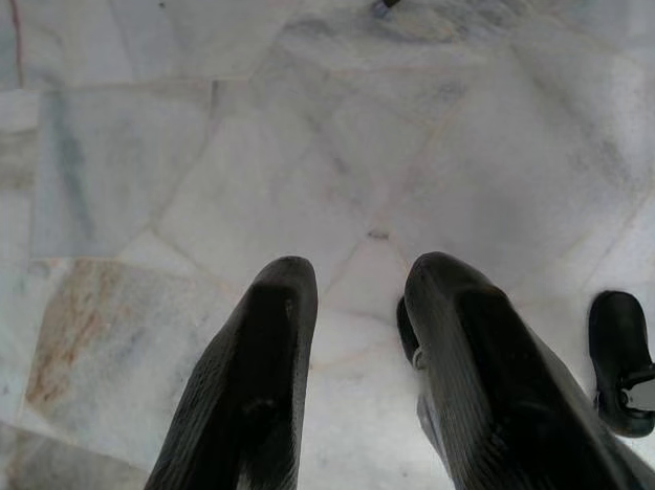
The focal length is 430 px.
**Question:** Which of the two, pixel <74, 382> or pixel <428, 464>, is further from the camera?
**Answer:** Pixel <74, 382> is the more distant one.

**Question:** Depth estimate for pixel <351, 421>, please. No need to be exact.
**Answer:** Somewhere near 66 centimeters.

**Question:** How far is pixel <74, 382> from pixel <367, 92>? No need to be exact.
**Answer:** Approximately 72 centimeters.

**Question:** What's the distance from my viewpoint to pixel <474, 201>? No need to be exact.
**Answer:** 66 centimeters from the camera.

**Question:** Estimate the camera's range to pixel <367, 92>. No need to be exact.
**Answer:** I'd say 70 centimeters.

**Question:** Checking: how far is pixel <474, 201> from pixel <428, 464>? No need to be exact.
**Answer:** roughly 41 centimeters

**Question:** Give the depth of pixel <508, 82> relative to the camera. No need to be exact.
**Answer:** Depth: 67 centimeters.

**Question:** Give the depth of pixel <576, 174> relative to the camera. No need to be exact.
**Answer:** About 64 centimeters from the camera.

